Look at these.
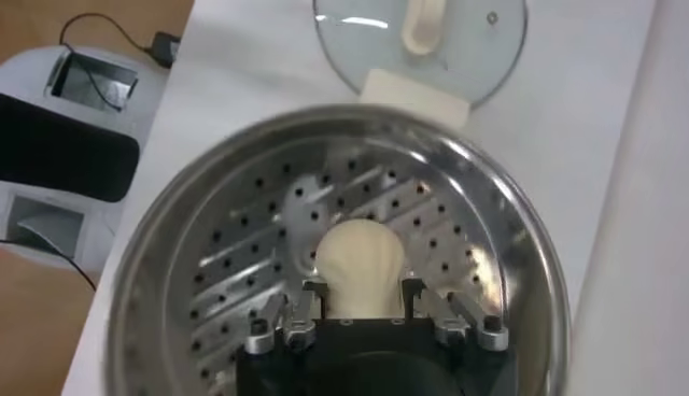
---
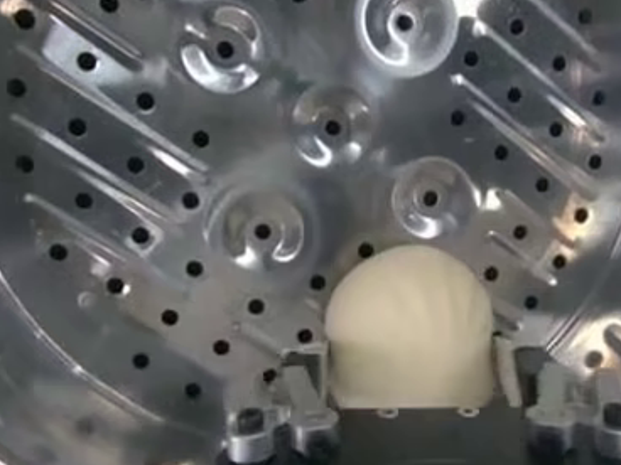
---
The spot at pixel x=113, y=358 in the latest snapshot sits 246 millimetres from the camera.
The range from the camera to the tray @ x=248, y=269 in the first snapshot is 292 millimetres.
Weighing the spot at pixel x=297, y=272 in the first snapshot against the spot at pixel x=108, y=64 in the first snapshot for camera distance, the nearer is the spot at pixel x=297, y=272 in the first snapshot.
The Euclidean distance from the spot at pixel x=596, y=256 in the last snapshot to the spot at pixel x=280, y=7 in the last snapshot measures 174 millimetres.
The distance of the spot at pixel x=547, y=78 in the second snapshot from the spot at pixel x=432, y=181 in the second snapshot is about 67 millimetres.
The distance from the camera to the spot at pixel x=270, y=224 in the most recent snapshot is 240 millimetres.
